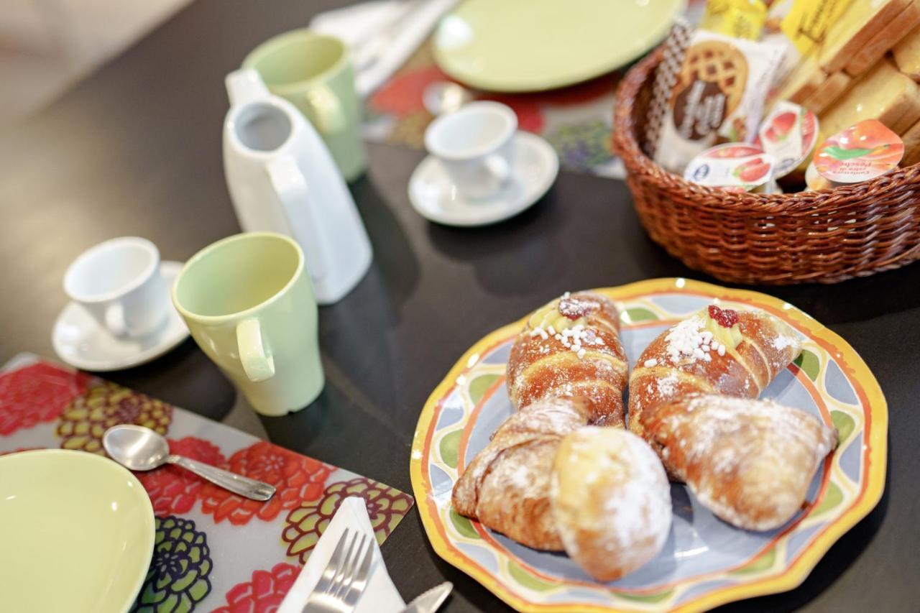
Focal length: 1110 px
Prompt: Please identify which of the croissant at [741, 455] and the light green mug at [255, 318] is nearest the camera.
A. the croissant
B. the light green mug
Response: A.

Prompt: Please identify which of the colorful ceramic plate at [695, 533] and the metal spoon at [157, 455] is nearest the camera.
A. the metal spoon
B. the colorful ceramic plate
Response: B.

Prompt: Please identify which of the white ceramic pitcher and the glazed pastry with cream at [710, 360] is nearest the camera.
A. the glazed pastry with cream
B. the white ceramic pitcher
Response: A.

